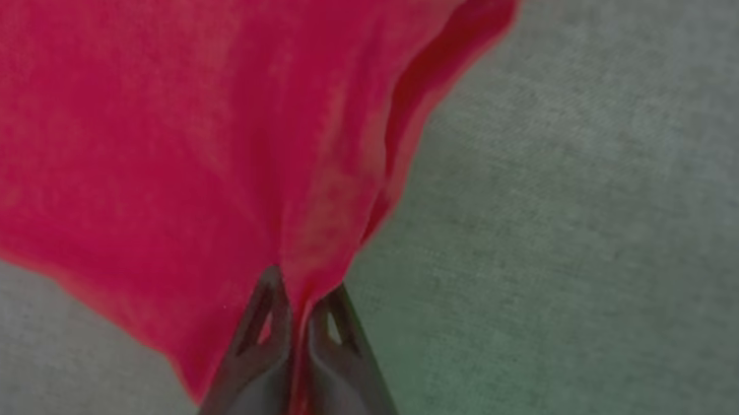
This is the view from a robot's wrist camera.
The photo places the garment located at x=49, y=78 at a depth of 0.10 m.
The depth at pixel x=610, y=306 is 0.12 m.
Pixel x=467, y=193 appears at a camera distance of 0.11 m.
Pixel x=515, y=86 appears at a camera distance of 0.11 m.
Measured in 3D, the distance from the garment located at x=49, y=78 to pixel x=610, y=306 is 0.13 m.
